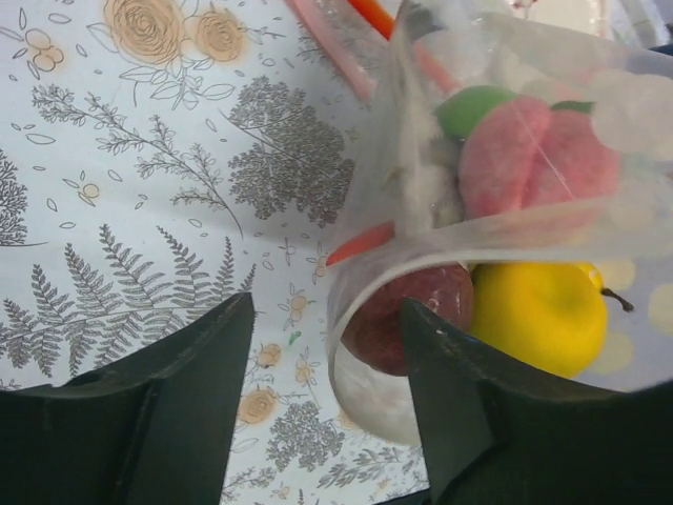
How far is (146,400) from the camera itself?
0.065m

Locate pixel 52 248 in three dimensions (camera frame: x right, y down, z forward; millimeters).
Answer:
(-142, -4, 209)

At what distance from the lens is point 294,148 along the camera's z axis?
0.931 feet

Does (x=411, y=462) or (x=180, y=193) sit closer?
(x=180, y=193)

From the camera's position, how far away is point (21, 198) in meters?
0.198

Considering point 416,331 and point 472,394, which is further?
point 416,331

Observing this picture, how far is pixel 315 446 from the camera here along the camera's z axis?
0.350 m

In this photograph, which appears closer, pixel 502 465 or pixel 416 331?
pixel 502 465

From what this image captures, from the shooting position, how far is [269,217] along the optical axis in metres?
0.282

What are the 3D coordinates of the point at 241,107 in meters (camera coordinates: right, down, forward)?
(-0.054, -0.092, 0.255)

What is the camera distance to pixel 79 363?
22.7 centimetres

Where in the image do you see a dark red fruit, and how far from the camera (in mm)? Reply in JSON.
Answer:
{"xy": [378, 327], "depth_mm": 166}

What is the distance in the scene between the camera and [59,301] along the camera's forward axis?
21.6cm

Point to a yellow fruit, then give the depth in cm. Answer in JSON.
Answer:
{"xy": [537, 317], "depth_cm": 19.6}

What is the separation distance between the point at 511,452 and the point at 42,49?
0.244 metres

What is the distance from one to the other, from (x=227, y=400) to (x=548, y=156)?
165mm

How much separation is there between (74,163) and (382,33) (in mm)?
212

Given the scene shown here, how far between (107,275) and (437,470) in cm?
20.2

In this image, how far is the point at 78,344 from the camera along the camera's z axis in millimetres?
225
